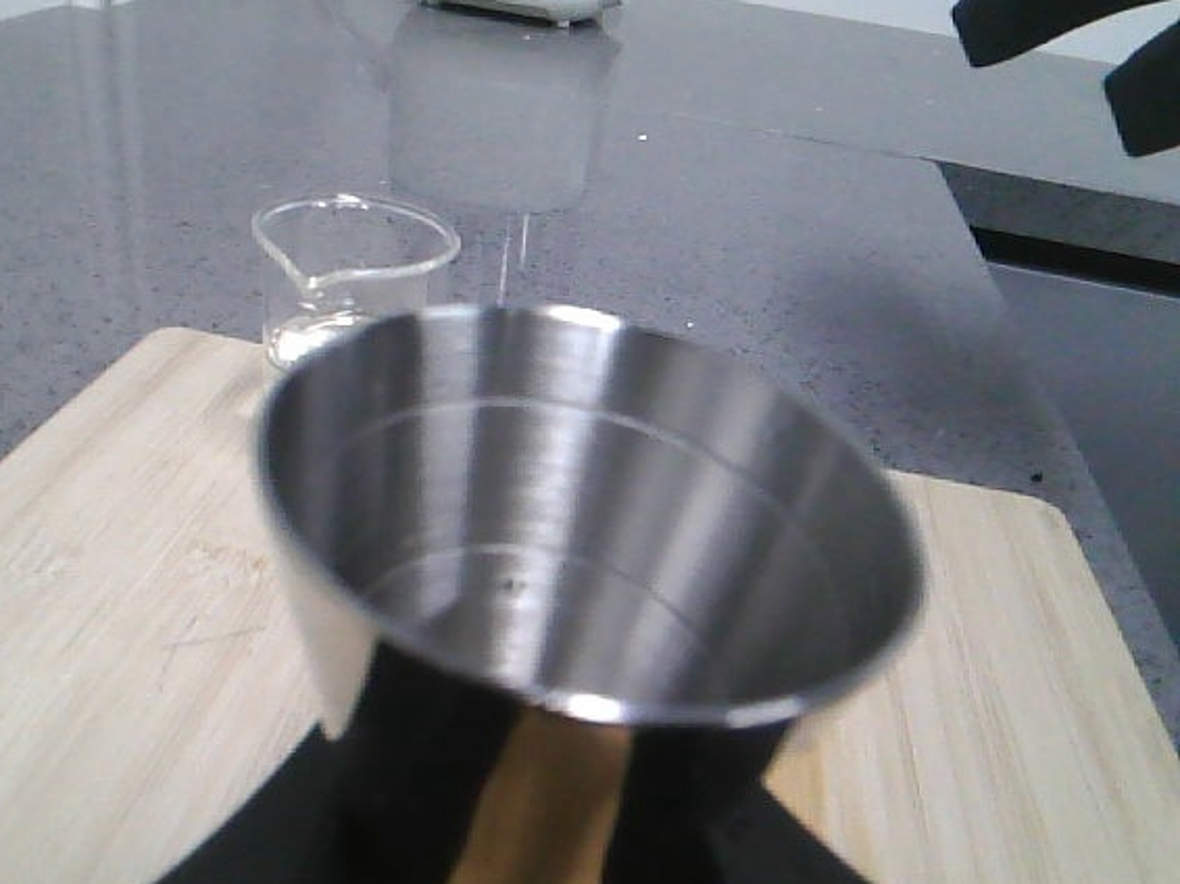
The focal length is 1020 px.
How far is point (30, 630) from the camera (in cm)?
21.0
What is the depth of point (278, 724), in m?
0.197
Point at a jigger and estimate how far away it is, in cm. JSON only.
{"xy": [584, 557], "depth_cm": 9.7}
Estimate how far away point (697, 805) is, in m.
0.069
